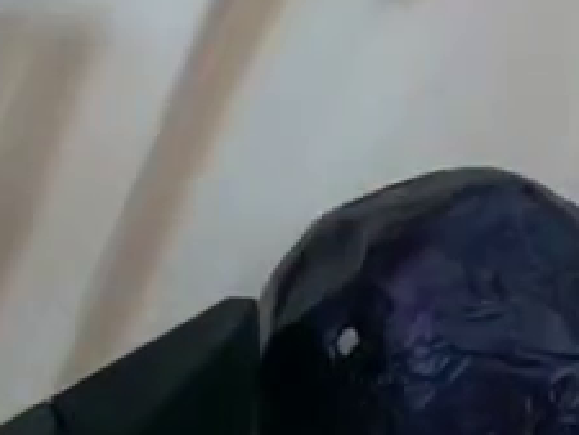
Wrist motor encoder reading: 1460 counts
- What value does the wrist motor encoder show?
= The wrist motor encoder shows 1460 counts.
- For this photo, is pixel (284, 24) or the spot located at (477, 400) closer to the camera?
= spot located at (477, 400)
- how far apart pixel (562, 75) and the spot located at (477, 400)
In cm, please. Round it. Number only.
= 10
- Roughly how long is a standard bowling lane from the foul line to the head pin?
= About 18 metres (60 feet)
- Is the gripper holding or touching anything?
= The black part that looks like a gripper finger is right beside a rounded dark purple object and seems to be touching it, but it isn't clear whether it is holding it.
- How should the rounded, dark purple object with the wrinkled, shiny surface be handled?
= Grip it gently and evenly, since its surface looks wrinkled and might tear or dent.
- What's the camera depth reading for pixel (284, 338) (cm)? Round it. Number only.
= 10
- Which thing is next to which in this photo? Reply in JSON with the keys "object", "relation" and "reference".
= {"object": "black angular part at the bottom edge", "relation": "next to", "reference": "rounded dark purple object"}
